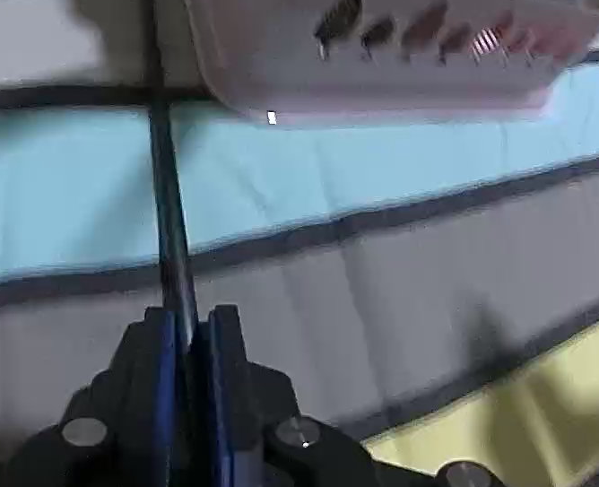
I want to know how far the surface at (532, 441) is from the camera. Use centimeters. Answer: roughly 14.7 centimeters
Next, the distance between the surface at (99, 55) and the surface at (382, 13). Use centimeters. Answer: roughly 8.1 centimeters
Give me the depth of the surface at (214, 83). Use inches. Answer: roughly 6.1 inches
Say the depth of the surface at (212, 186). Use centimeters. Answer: roughly 14.1 centimeters
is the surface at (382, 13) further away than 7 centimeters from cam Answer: yes
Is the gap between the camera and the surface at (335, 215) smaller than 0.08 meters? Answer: no
